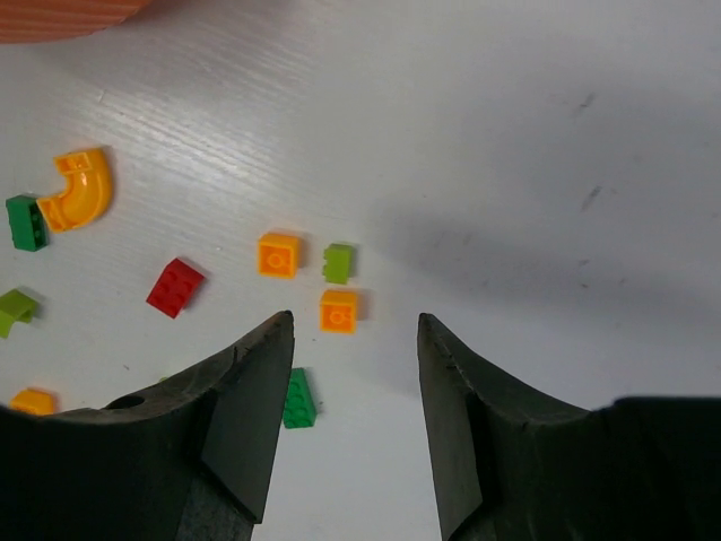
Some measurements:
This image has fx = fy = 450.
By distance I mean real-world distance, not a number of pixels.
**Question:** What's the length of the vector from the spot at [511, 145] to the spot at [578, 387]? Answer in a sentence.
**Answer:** The spot at [578, 387] lies at a distance from the spot at [511, 145] of about 12.7 centimeters.

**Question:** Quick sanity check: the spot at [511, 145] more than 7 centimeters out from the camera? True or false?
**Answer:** True.

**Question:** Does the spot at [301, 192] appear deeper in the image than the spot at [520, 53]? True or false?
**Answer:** True.

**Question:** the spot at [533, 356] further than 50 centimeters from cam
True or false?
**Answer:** False.

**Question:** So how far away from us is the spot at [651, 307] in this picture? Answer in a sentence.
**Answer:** The camera sees the spot at [651, 307] at a depth of 19.5 centimeters.

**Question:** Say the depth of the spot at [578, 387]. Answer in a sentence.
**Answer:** From where the picture was taken, the spot at [578, 387] is about 21.7 centimeters away.

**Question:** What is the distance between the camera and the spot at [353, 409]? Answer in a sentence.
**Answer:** The photo places the spot at [353, 409] at a depth of 23.7 centimeters.

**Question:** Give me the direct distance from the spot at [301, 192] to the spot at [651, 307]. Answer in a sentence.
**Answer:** Measured point to point, the spot at [301, 192] and the spot at [651, 307] are 16.3 centimeters apart.

